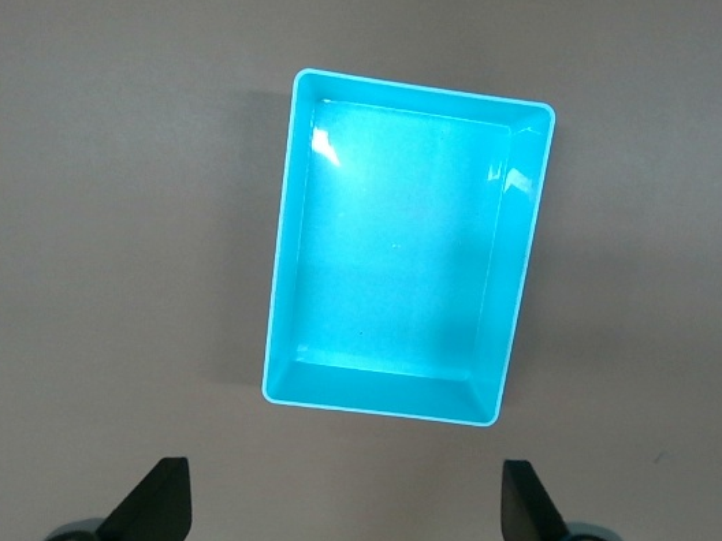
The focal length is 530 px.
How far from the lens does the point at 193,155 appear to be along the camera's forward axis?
1.934 ft

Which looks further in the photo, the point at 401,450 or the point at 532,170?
the point at 401,450

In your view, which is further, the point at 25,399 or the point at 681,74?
the point at 25,399

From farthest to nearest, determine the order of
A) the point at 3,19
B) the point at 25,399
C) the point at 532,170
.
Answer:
the point at 25,399, the point at 3,19, the point at 532,170

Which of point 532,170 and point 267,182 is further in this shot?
point 267,182

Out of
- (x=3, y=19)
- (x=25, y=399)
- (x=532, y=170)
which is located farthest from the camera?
(x=25, y=399)

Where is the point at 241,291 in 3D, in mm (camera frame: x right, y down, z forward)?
(-137, 25, 614)

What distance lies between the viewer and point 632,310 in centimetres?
62.0

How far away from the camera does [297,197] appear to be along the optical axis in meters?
0.558

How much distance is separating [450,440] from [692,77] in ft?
1.645

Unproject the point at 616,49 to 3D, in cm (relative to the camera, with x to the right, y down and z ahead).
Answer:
(27.8, -24.0, 57.3)

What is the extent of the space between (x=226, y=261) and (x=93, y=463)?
1.002ft

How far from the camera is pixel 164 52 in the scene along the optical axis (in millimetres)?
573

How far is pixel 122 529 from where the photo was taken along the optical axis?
4.57 inches

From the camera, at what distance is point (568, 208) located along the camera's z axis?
60.1 cm

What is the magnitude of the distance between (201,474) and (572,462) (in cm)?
46.5

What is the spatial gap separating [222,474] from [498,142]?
51.5cm

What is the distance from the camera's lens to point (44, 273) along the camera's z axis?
60.9cm

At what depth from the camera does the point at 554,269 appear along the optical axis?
2.008 ft

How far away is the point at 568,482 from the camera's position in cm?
65.6

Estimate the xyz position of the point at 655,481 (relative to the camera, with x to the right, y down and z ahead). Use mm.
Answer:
(380, 273, 657)

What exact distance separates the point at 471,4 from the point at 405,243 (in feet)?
0.864
